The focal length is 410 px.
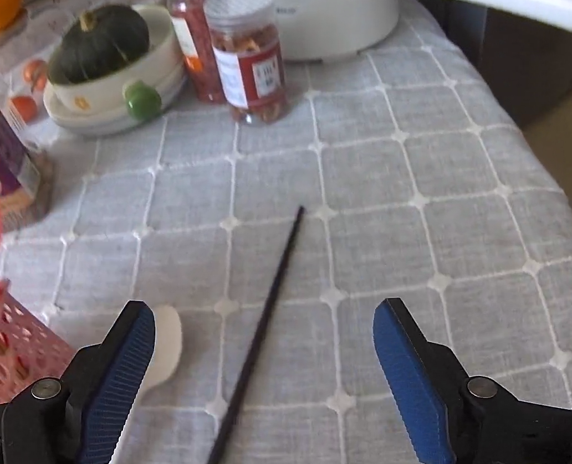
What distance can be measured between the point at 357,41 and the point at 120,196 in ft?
0.940

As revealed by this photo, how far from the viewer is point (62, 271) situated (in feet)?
1.009

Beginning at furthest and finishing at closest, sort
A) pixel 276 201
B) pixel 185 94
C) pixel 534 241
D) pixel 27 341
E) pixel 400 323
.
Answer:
1. pixel 185 94
2. pixel 276 201
3. pixel 534 241
4. pixel 27 341
5. pixel 400 323

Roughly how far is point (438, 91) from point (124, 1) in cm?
48.2

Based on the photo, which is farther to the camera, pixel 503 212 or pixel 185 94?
pixel 185 94

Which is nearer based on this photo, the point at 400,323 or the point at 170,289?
the point at 400,323

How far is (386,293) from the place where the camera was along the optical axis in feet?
0.875

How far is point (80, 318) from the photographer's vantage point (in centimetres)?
28.1

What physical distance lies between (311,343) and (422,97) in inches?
10.09

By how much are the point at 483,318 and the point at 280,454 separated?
0.493 ft

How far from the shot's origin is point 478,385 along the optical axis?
6.5 cm

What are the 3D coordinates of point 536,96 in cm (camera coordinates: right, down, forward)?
(49.0, -25.0, 66.2)

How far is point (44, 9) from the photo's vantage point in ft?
1.491

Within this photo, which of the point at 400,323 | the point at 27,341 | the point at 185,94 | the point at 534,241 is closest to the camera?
the point at 400,323

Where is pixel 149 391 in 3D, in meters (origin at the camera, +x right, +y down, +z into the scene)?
(-0.086, 0.105, 0.244)

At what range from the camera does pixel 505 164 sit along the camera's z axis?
30.9 centimetres

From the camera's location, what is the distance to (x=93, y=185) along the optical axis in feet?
1.178

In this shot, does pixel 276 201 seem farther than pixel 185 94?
No

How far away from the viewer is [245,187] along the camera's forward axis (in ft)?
1.101

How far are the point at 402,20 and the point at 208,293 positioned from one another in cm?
40.3

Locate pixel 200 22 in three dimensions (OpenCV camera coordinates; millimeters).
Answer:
(-74, -183, 325)

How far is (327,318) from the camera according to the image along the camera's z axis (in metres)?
0.263

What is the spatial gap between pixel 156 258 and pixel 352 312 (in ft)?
0.498
